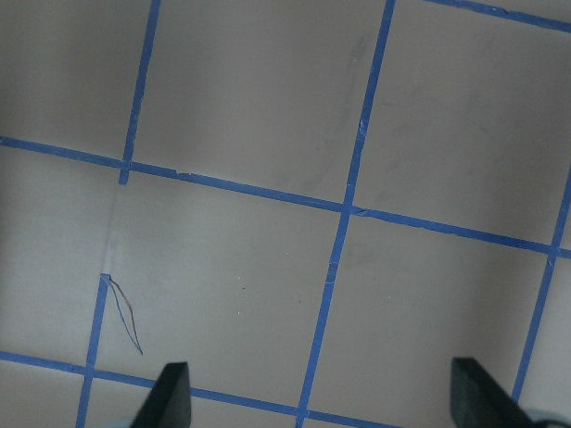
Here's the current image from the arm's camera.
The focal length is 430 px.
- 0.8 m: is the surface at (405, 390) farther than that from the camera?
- No.
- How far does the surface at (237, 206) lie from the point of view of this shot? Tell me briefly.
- 0.47 m, roughly.
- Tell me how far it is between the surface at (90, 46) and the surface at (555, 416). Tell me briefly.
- Roughly 0.67 m in a straight line.
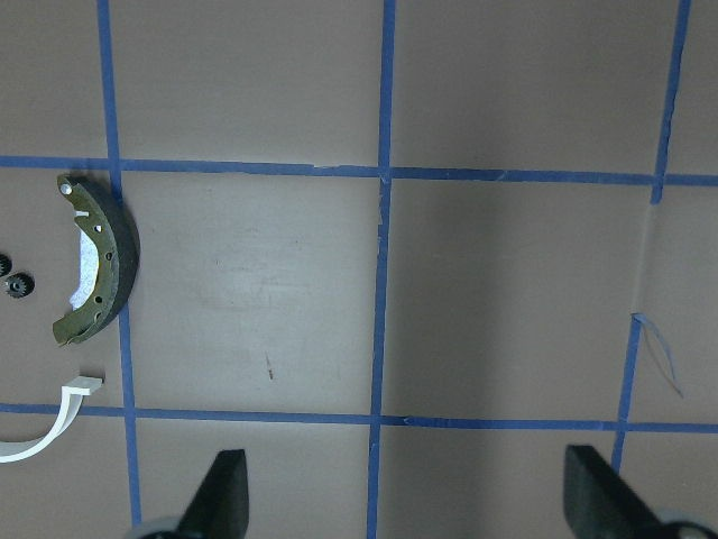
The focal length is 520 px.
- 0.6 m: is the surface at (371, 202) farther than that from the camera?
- No.
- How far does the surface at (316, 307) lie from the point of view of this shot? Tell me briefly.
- 0.49 m, roughly.
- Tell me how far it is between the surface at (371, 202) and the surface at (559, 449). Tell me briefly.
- Roughly 0.31 m in a straight line.
